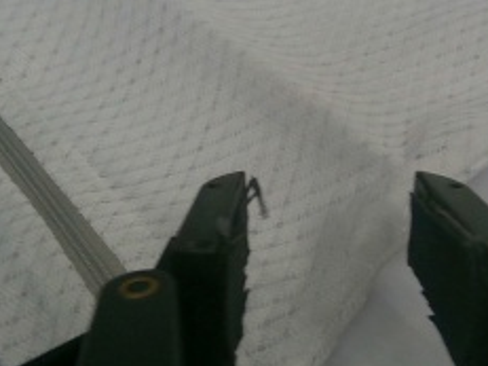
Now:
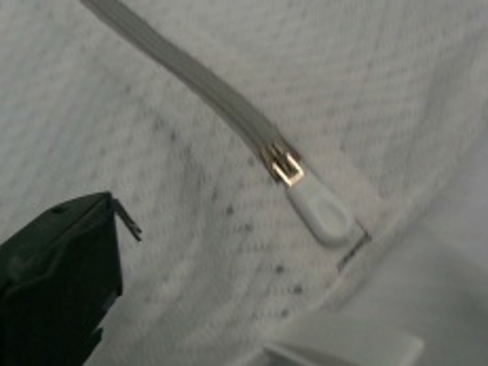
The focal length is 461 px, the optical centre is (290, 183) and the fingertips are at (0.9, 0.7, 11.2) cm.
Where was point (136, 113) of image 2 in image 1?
[7, 272]
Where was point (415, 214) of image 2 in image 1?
out of view
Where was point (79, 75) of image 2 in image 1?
out of view
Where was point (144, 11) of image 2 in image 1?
[33, 140]
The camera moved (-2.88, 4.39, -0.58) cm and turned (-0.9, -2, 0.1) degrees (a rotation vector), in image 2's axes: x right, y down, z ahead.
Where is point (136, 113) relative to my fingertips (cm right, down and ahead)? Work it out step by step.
In image 1: (7, 272)
Lens distortion: small
Corrected for the turn = (7, 272) rotated by (0.9, 2, -0.1) degrees = (30, 263)
Shift in y = 263 - 113 = 150 px
Pixels from centre = 263 - 183 = 80 px
Depth = (focal length · move down - pixels from centre · move ahead) / shift = (461 · 4.39 - 80 · (-0.58)) / 150 = (2023.79 - (-46.4)) / 150 = 2070.19 / 150 = 13.8 cm
Right of the camera = (x - centre x) · depth / focal length = (136 - 290) · 13.8 / 461 = -4.6 cm
Down from the camera = (y - centre y) · depth / focal length = (113 - 183) · 13.8 / 461 = -2.1 cm
Offset = (right, down, depth) - fingertips = (-4.6, -2.1, 13.8) - (0.9, 0.7, 11.2) = (-5.5, -2.8, 2.6) cm
If I closed now, would that point be between the fingertips? no
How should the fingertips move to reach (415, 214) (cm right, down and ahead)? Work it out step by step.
In image 1: out of view, so can't triangulate
Estimated depth ≈ 13.0 cm
Right of the camera = (x - centre x) · depth / focal length = (415 - 290) · 13.0 / 461 = 3.5 cm
Down from the camera = (y - centre y) · depth / focal length = (214 - 183) · 13.0 / 461 = 0.9 cm
Offset = (right, down, depth) - fingertips = (3.5, 0.9, 13.0) - (0.9, 0.7, 11.2) = (2.6, 0.2, 1.8) cm
If I closed now, would that point be between the fingertips? no
